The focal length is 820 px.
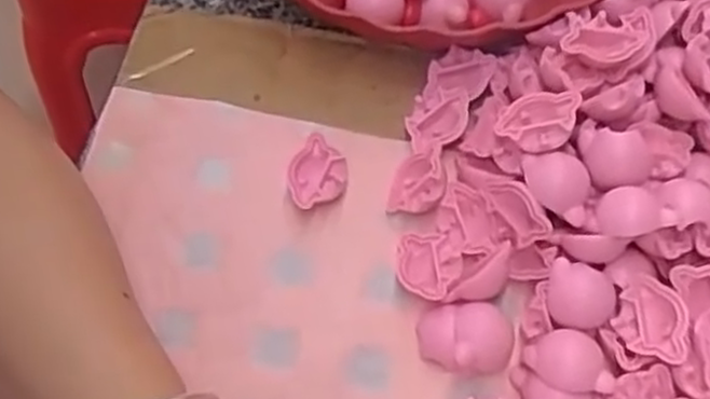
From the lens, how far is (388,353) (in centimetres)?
35.8

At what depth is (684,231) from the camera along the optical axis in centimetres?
35.1

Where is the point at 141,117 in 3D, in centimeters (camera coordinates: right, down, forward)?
(-10.5, -4.1, 39.9)

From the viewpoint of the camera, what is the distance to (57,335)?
0.970 feet

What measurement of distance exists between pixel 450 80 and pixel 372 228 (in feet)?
0.276

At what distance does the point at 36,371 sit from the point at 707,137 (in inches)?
11.65

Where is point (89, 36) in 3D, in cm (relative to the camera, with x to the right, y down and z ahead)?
(-26.5, -16.3, 79.8)

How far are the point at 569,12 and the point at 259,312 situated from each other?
7.78 inches

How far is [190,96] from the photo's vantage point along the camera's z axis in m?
0.407

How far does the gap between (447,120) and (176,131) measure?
13.1 centimetres

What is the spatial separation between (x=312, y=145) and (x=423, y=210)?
0.198ft

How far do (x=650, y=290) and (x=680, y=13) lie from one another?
5.33 inches

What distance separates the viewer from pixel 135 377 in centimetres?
29.1

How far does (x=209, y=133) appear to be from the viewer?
392 mm

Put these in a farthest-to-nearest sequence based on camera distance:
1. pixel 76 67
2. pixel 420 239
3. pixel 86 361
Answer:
pixel 76 67, pixel 420 239, pixel 86 361

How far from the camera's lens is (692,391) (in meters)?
0.331

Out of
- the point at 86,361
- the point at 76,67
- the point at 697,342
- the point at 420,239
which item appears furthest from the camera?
the point at 76,67

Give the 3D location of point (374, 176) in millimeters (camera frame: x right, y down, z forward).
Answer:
(9, -11, 388)

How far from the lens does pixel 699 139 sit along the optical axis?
373 millimetres

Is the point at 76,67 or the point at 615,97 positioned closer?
the point at 615,97

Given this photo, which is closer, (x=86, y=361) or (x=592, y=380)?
(x=86, y=361)

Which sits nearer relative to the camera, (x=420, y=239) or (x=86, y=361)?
(x=86, y=361)

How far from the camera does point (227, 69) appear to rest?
0.412 meters
